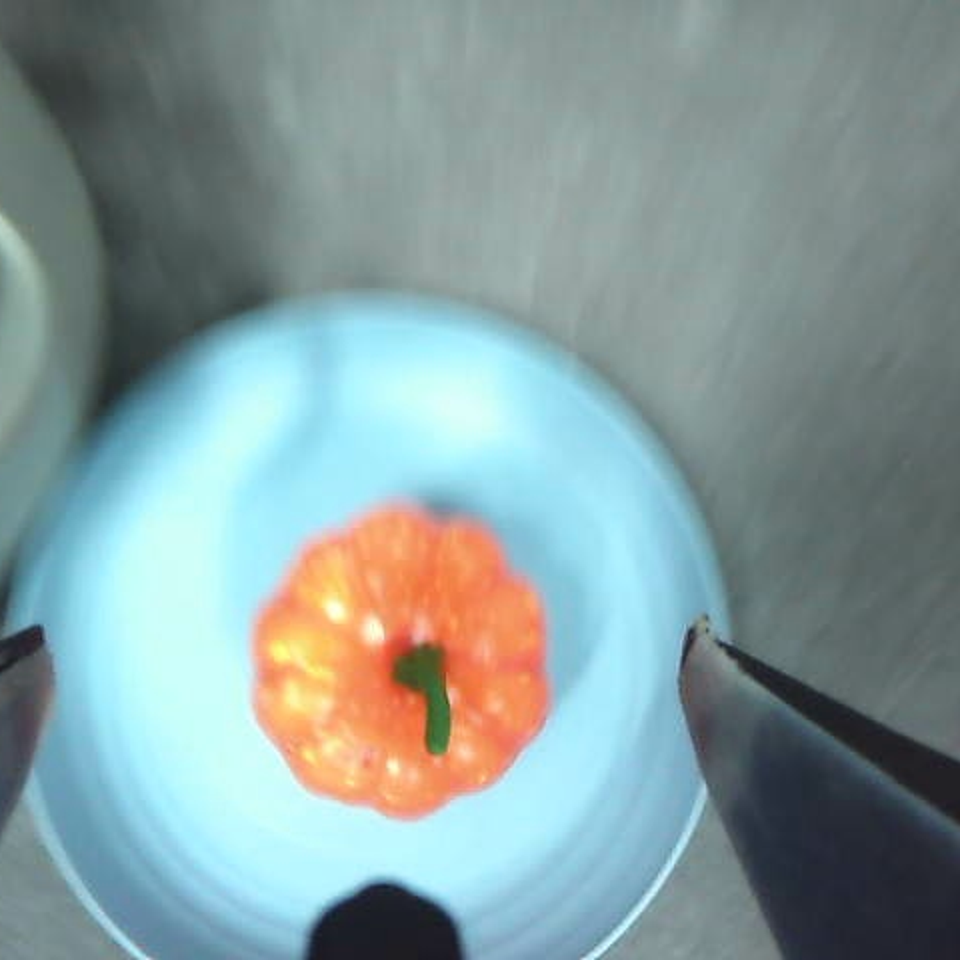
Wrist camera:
Compared with the fingertips, the blue plate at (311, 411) sits off to the side by 0.7 inches left.
Aiming the tool tip at the curved green stem without moving forward requires 0.5 inches right and 1.9 inches down.
The distance between the camera and the curved green stem comes out to 8.5 inches.
